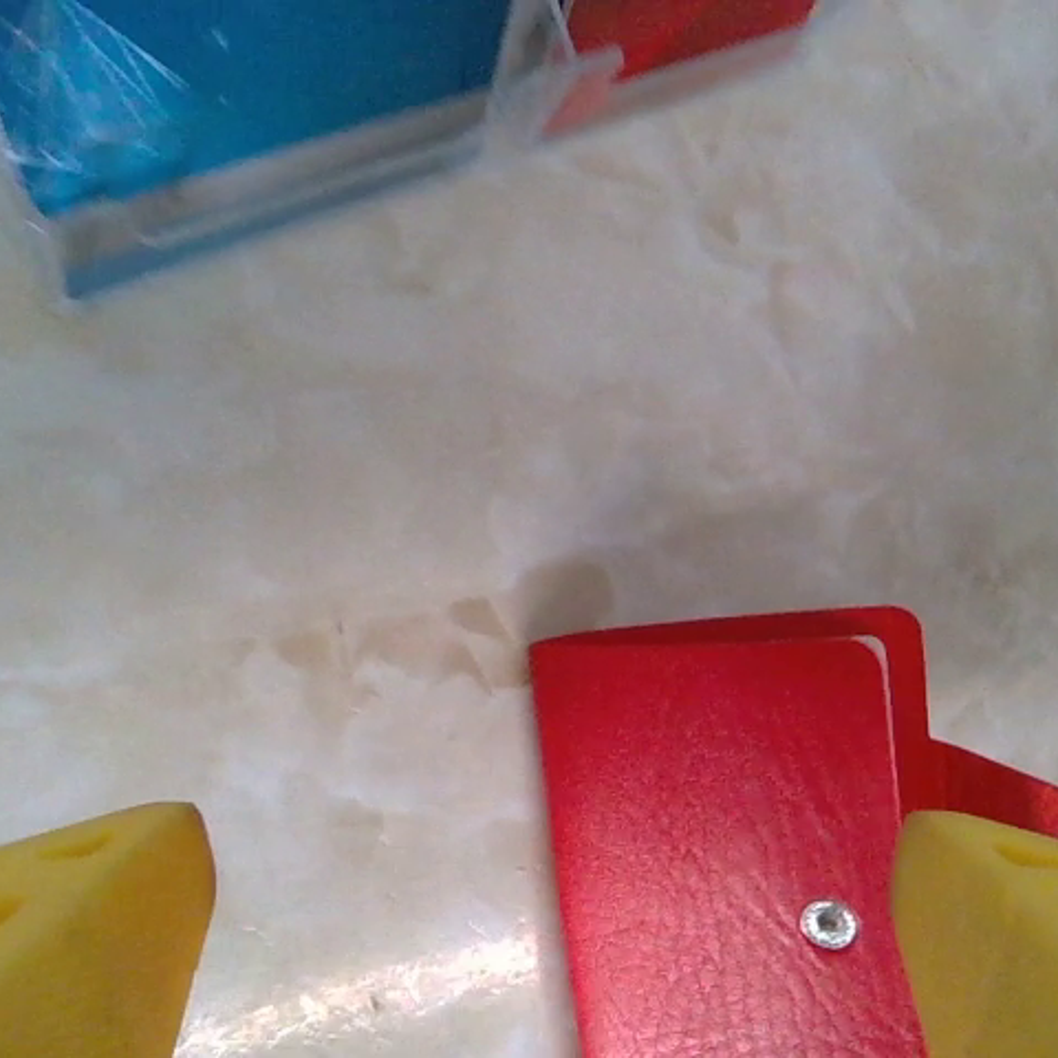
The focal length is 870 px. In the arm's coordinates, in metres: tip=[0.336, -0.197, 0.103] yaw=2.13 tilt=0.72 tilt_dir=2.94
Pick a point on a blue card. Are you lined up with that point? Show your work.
Blue card: at (230, 89)
Where the gripper would land if lowered vertically: (321, 726)
Gap right in the image ~ -0.027 m
Gap up in the image ~ 0.103 m
Image right, in the arm's axes = (cos(yaw), sin(yaw)) = (cos(2.13), sin(2.13)) = (-0.531, 0.848)
Image up, in the arm's axes = (-sin(yaw), cos(yaw)) = (-0.848, -0.531)
Move = gap right * image right + gap up * image up = -0.027 * (-0.531, 0.848) + 0.103 * (-0.848, -0.531) = (-0.073, -0.078) m
New position = tip + move = (0.336, -0.197) + (-0.073, -0.078) = (0.263, -0.275) m
Length of the move = sqrt((-0.073)**2 + (-0.078)**2) = 0.107 m
Lined up (within 0.02 m)? 0.107 >= 0.02, so no
